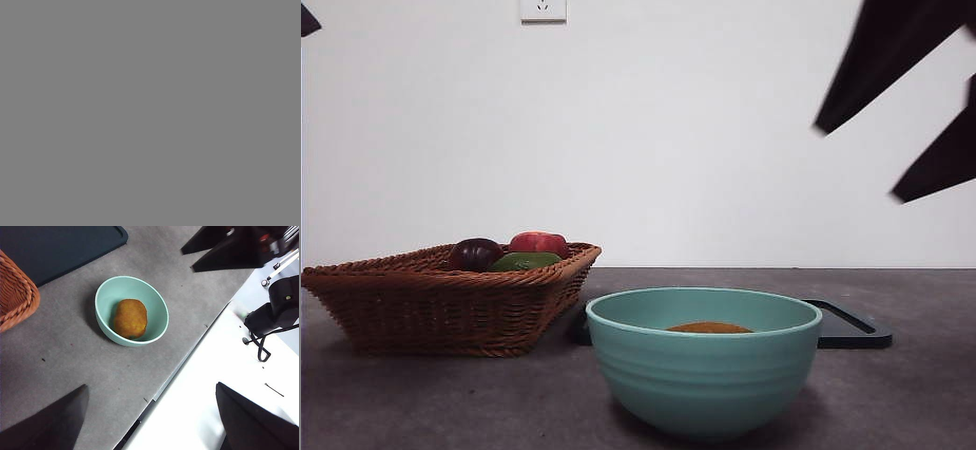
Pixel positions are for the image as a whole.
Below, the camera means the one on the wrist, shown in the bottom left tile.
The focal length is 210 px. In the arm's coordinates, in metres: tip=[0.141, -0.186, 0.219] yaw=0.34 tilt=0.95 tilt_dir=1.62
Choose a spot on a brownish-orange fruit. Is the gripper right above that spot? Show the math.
Brownish-orange fruit: pixel (130, 317)
Spot straight below the gripper: (97, 432)
Gap right in the picture ≈ 0.022 m
Gap up in the picture ≈ 0.161 m
Picture right, in the arm's axes = (cos(yaw), sin(yaw)) = (cos(0.34), sin(0.34)) = (0.943, 0.333)
Picture up, in the arm's axes = (-sin(yaw), cos(yaw)) = (-0.333, 0.943)
Move = gap right × picture right + gap up × picture up = 0.022 × (0.943, 0.333) + 0.161 × (-0.333, 0.943) = (-0.033, 0.159) m
Target = tip + move = (0.141, -0.186) + (-0.033, 0.159) = (0.108, -0.027) m
Length of the move = √((-0.033)² + 0.159²) = 0.162 m
Lined up (within 0.02 m)? 0.162 ≥ 0.02, so no
